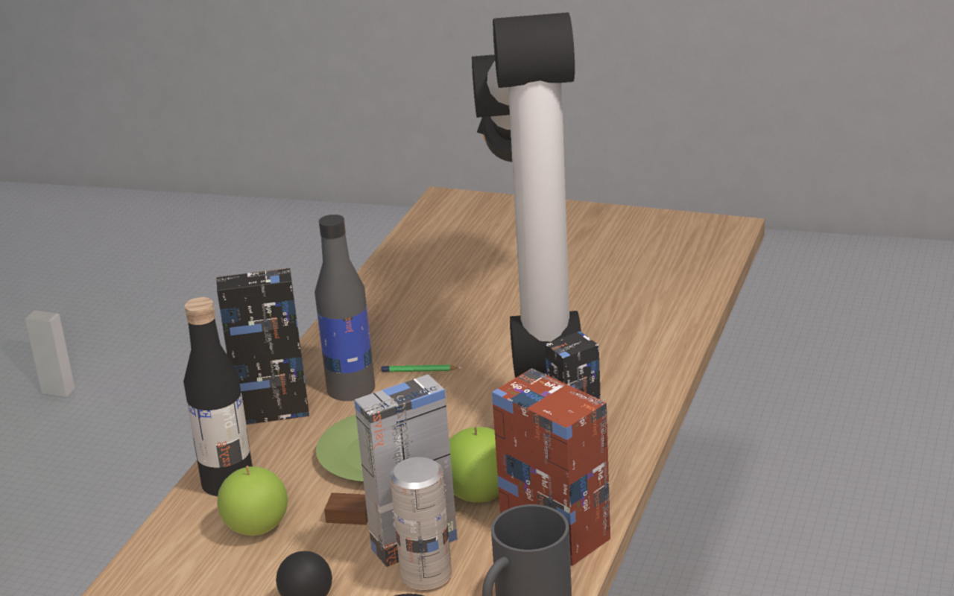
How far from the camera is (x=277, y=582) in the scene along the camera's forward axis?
167.3cm

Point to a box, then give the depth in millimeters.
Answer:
[264, 343], 1947 millimeters

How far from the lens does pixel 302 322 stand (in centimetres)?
403.0

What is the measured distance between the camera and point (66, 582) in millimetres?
3200

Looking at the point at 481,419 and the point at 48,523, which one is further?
the point at 48,523

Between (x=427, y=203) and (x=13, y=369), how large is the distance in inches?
69.81

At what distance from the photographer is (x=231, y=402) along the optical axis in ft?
5.972

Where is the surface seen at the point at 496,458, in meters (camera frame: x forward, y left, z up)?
(1.789, -0.020, -0.172)

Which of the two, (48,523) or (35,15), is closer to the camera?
(48,523)

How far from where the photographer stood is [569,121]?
430.7 cm

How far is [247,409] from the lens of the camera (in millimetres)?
1985

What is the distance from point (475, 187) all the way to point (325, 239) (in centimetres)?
254.9

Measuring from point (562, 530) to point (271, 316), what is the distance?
469 millimetres

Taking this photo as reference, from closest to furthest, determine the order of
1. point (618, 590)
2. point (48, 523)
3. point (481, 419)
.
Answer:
point (481, 419)
point (618, 590)
point (48, 523)

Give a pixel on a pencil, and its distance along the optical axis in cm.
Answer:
[419, 368], 207.4 cm

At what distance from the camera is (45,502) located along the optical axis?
3.439m

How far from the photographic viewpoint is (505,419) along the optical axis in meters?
1.706

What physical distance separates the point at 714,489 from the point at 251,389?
1574mm

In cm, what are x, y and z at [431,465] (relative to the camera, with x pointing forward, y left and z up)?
(166.2, 4.5, -16.7)
